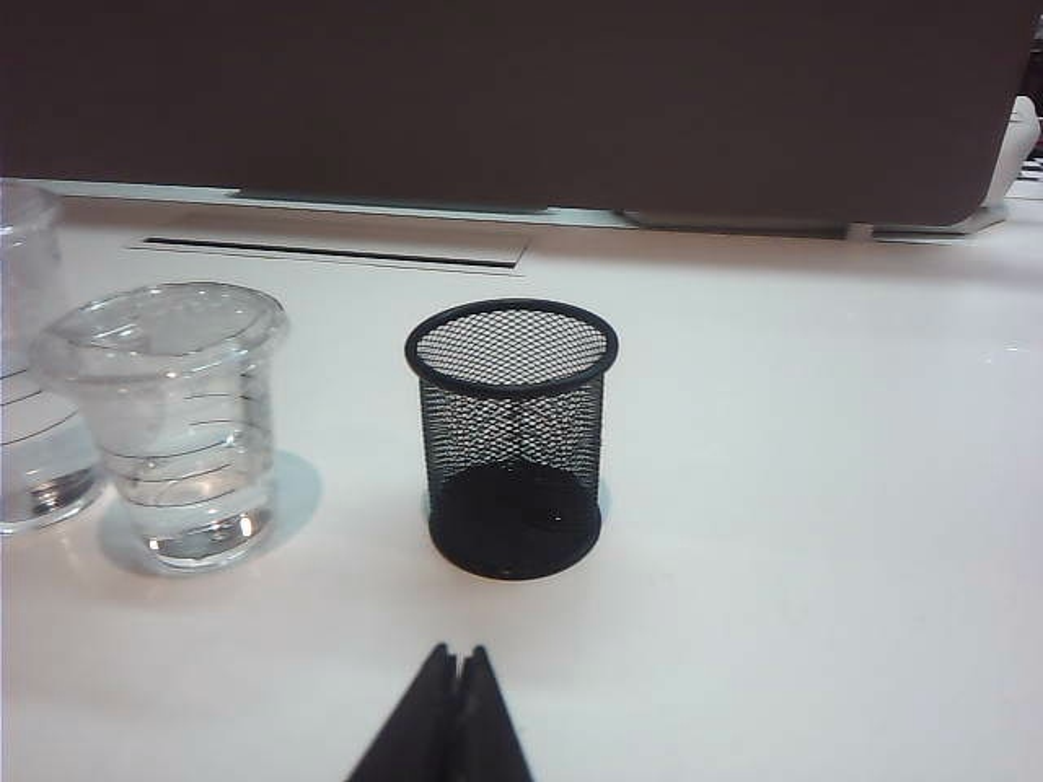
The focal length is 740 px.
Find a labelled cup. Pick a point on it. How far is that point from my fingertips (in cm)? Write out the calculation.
Where the fingertips would meet: at (461, 677), depth ≈ 9.6 cm
Labelled cup: at (160, 365), depth ≈ 27.5 cm
Ahead = object depth - fingertip depth = 27.5 - 9.6 = 17.9 cm
Right of the fingertips ≈ -12.8 cm
Down from the fingertips ≈ -4.6 cm
Straight-line distance = √(ahead² + right² + down²) = √(17.9² + (-12.8)² + (-4.6)²) = 22.5 cm
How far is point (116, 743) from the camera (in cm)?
26.0
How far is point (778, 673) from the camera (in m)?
0.287
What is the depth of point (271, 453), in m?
0.341
